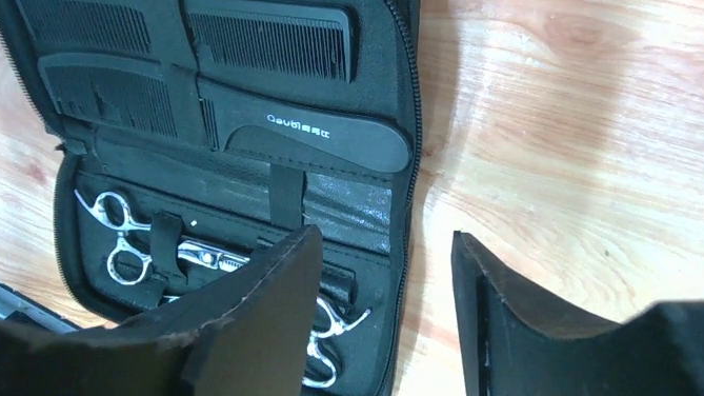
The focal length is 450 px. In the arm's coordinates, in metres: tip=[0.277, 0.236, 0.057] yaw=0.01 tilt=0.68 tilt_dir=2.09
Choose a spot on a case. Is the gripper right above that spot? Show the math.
Case: at (213, 53)
Spot straight below the gripper: (427, 197)
Offset right in the image ≈ -0.088 m
Offset up in the image ≈ 0.059 m
Image right, in the arm's axes = (cos(yaw), sin(yaw)) = (cos(0.01), sin(0.01)) = (1.000, 0.010)
Image up, in the arm's axes = (-sin(yaw), cos(yaw)) = (-0.010, 1.000)
Move = offset right × image right + offset up × image up = -0.088 × (1.000, 0.010) + 0.059 × (-0.010, 1.000) = (-0.089, 0.058) m
New position = tip + move = (0.277, 0.236) + (-0.089, 0.058) = (0.188, 0.294) m
Distance to move = √((-0.089)² + 0.058²) = 0.106 m
Lined up (within 0.02 m)? 0.106 ≥ 0.02, so no
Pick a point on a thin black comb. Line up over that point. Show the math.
Thin black comb: at (272, 37)
Spot straight below the gripper: (427, 197)
Offset right in the image ≈ -0.055 m
Offset up in the image ≈ 0.065 m
Image right, in the arm's axes = (cos(yaw), sin(yaw)) = (cos(0.01), sin(0.01)) = (1.000, 0.010)
Image up, in the arm's axes = (-sin(yaw), cos(yaw)) = (-0.010, 1.000)
Move = offset right × image right + offset up × image up = -0.055 × (1.000, 0.010) + 0.065 × (-0.010, 1.000) = (-0.056, 0.064) m
New position = tip + move = (0.277, 0.236) + (-0.056, 0.064) = (0.221, 0.300) m
Distance to move = √((-0.056)² + 0.064²) = 0.085 m
Lined up before the move (within 0.02 m)? 0.085 ≥ 0.02, so no
